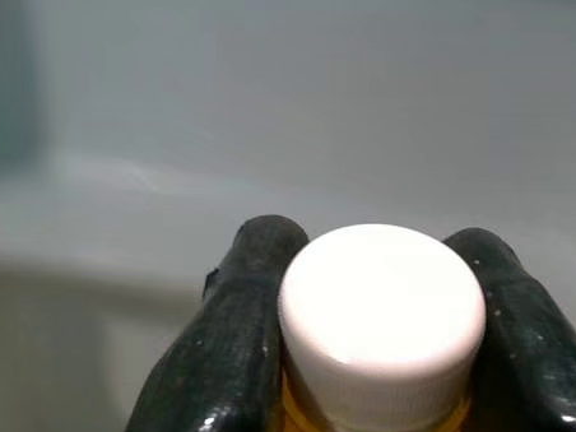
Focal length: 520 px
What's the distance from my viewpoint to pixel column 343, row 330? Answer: 0.063 m
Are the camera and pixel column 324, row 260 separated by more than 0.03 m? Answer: Yes
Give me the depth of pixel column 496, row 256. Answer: 0.077 m
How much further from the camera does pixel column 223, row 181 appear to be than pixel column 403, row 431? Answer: 0.186 m
